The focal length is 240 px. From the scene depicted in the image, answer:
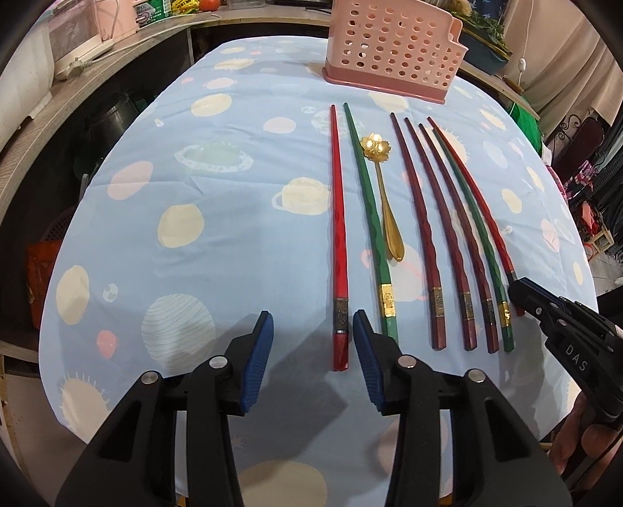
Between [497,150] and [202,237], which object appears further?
[497,150]

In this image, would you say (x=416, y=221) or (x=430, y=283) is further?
(x=416, y=221)

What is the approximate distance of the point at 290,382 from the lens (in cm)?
11.3

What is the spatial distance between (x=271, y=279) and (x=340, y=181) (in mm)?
89

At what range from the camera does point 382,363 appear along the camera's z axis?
7.7cm

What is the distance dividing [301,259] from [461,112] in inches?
13.57

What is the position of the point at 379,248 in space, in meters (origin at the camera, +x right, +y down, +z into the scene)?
(0.043, -0.003, 0.150)

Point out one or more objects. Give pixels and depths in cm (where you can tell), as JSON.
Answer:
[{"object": "pink perforated utensil basket", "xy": [393, 46]}, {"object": "blue planet-print tablecloth", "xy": [232, 218], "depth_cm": 15.1}, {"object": "gold flower spoon", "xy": [384, 194], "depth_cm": 17.4}]

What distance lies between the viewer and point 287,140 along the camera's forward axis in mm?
189

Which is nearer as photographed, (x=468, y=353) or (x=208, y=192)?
(x=468, y=353)

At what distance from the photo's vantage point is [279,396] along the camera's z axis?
4.30 inches

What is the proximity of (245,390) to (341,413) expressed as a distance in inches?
2.77

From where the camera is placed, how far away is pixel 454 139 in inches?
8.86

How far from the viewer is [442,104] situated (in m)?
0.265

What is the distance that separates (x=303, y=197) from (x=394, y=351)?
0.386ft

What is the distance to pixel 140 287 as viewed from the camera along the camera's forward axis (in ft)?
0.404

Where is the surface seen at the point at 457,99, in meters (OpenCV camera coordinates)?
(0.255, -0.267, 0.297)

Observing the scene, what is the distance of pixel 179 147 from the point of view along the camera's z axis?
0.580 ft
